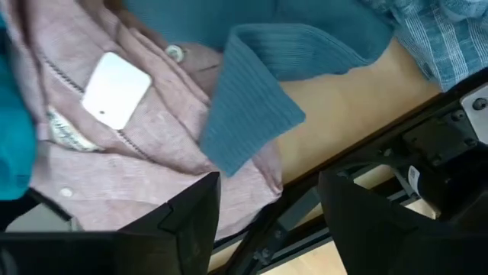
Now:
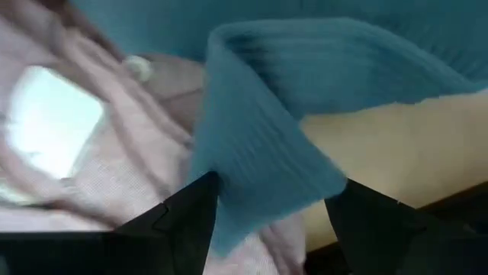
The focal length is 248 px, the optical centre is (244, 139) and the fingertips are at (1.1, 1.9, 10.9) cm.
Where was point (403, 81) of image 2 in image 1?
[334, 58]
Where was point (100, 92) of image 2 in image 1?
[149, 69]
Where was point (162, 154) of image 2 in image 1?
[189, 109]
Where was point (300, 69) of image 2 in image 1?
[278, 51]
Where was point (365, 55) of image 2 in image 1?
[310, 43]
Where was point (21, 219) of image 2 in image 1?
[85, 162]
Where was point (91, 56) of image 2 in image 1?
[145, 46]
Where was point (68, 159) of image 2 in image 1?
[124, 115]
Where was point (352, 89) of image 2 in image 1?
[306, 63]
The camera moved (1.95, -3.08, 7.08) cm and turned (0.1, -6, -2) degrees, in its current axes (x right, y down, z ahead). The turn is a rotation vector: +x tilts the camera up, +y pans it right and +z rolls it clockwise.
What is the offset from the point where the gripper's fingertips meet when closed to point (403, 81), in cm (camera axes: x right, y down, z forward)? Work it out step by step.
Same point in image 1: (334, 58)
Lens distortion: small
Corrected for the turn = (334, 58) rotated by (-0.1, 6, 2) degrees = (368, 59)
Shift in x = 368 − 403 = -35 px
Pixels from centre = 368 − 244 = 124 px
Depth = (focal length × move right − pixels from centre × move ahead) ÷ shift = (248 × 1.95 − 124 × 7.08) ÷ (-35) = (483.6 − 877.92) ÷ (-35) = -394.32 ÷ (-35) = 11.3 cm
Right of the camera = (x − centre x) × depth ÷ focal length = (403 − 244) × 11.3 ÷ 248 = 7.2 cm
Down from the camera = (y − centre y) × depth ÷ focal length = (81 − 139) × 11.3 ÷ 248 = -2.6 cm
From the fingertips = (right, down, depth) − fingertips = (7.2, -2.6, 11.3) − (1.1, 1.9, 10.9) = (6.1, -4.5, 0.4) cm
Is that point where the fingertips would close? no
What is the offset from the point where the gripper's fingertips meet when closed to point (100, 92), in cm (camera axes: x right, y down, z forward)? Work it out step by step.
Same point in image 1: (149, 69)
Lens distortion: small
Corrected for the turn = (149, 69) rotated by (-0.1, 6, 2) degrees = (180, 69)
Shift in x = 180 − 100 = 80 px
Pixels from centre = 180 − 244 = -64 px
Depth = (focal length × move right − pixels from centre × move ahead) ÷ shift = (248 × 1.95 − (-64) × 7.08) ÷ 80 = (483.6 − (-453.12)) ÷ 80 = 936.72 ÷ 80 = 11.7 cm
Right of the camera = (x − centre x) × depth ÷ focal length = (100 − 244) × 11.7 ÷ 248 = -6.8 cm
Down from the camera = (y − centre y) × depth ÷ focal length = (92 − 139) × 11.7 ÷ 248 = -2.2 cm
From the fingertips = (right, down, depth) − fingertips = (-6.8, -2.2, 11.7) − (1.1, 1.9, 10.9) = (-7.9, -4.1, 0.8) cm
Is that point where the fingertips would close? no
